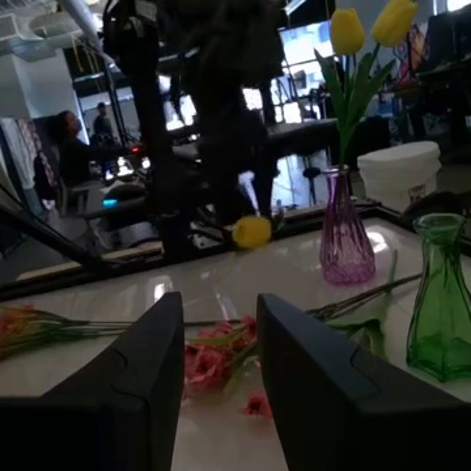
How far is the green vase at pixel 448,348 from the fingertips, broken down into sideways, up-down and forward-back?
right 205 mm / down 147 mm / forward 193 mm
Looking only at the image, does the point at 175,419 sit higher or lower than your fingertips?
lower
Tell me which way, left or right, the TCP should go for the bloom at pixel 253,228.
right
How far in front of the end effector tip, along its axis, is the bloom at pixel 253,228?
346 mm
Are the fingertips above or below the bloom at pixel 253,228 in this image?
below
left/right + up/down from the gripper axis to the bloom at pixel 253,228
right 69 mm / down 98 mm
